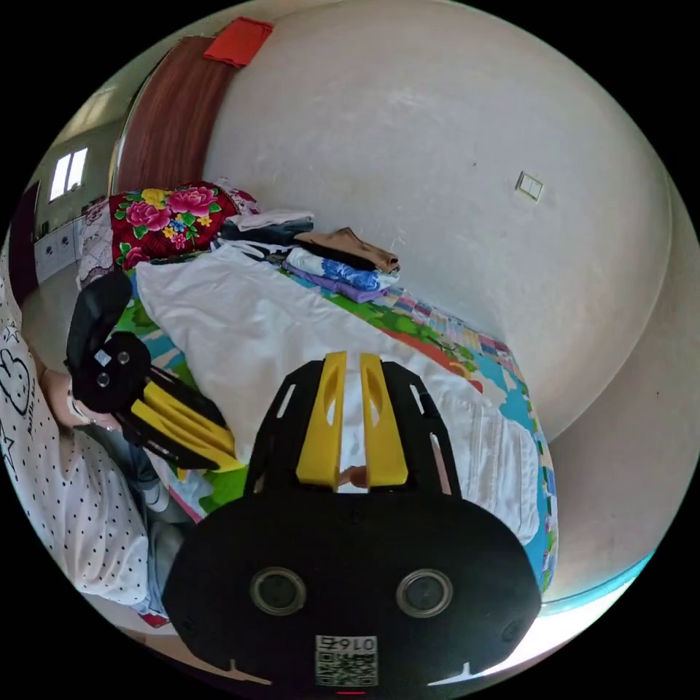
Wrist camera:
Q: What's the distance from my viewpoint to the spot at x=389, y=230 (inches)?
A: 41.1in
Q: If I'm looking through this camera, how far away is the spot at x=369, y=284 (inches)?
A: 30.9in
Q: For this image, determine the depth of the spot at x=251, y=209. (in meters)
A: 1.058m
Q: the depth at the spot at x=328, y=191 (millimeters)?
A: 1005mm
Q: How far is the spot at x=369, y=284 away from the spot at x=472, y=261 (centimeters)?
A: 69.1cm
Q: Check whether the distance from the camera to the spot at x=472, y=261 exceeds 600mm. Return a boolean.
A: True
